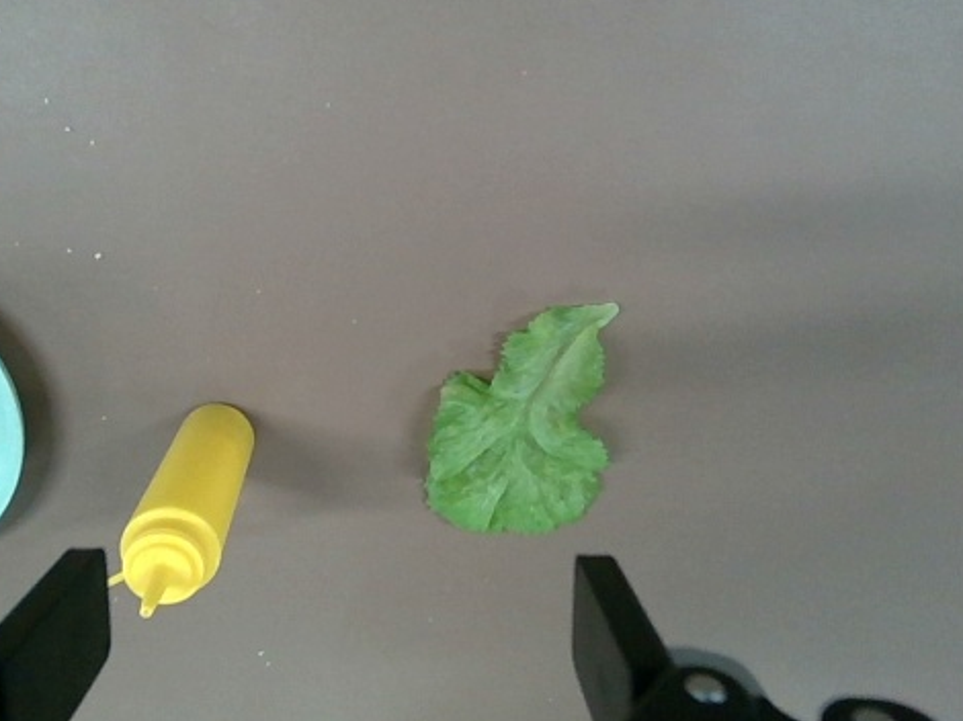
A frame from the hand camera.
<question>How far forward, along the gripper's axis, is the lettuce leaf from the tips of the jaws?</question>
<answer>Around 326 mm.</answer>
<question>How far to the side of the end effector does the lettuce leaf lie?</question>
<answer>86 mm to the right.</answer>
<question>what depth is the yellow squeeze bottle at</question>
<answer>Around 357 mm.</answer>
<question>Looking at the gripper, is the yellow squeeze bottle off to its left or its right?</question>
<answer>Left.</answer>
